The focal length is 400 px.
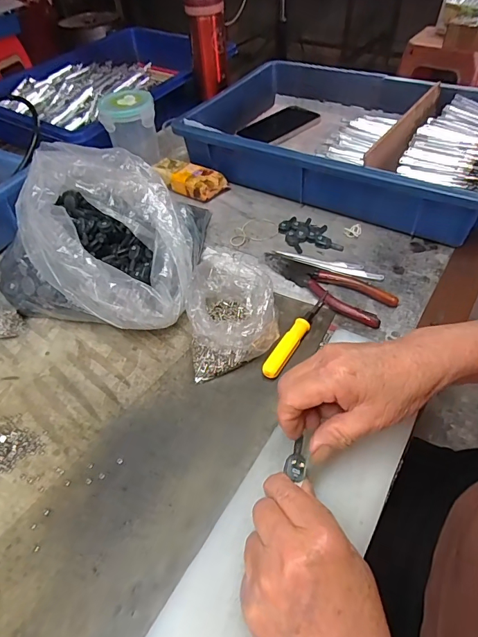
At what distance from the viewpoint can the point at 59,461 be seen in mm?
329

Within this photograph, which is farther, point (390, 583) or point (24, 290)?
point (24, 290)

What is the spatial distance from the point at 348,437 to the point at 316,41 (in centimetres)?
225.2

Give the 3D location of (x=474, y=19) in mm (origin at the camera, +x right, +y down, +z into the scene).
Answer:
(728, -928, 1251)

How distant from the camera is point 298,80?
0.691 metres

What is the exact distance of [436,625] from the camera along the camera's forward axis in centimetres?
28.6

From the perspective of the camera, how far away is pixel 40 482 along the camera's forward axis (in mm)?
319

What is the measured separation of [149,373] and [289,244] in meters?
0.234

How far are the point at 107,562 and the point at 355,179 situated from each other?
437mm

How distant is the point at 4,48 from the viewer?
158.2 cm

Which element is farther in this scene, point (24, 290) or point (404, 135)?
point (404, 135)

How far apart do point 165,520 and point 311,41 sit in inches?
91.07

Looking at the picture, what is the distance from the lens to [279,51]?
2371mm

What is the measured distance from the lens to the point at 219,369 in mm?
371

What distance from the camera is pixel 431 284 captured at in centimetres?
43.2

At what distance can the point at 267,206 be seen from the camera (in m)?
0.550

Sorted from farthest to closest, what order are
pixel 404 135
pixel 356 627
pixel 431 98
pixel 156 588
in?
1. pixel 431 98
2. pixel 404 135
3. pixel 156 588
4. pixel 356 627

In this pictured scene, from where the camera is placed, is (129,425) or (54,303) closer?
(129,425)

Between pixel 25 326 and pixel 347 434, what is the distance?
13.48 inches

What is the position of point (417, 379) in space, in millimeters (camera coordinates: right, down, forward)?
(116, 39, 263)

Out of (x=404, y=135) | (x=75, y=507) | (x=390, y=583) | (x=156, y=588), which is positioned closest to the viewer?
(x=156, y=588)

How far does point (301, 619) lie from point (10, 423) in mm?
280

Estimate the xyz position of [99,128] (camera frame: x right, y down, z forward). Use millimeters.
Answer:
(-195, -265, 558)
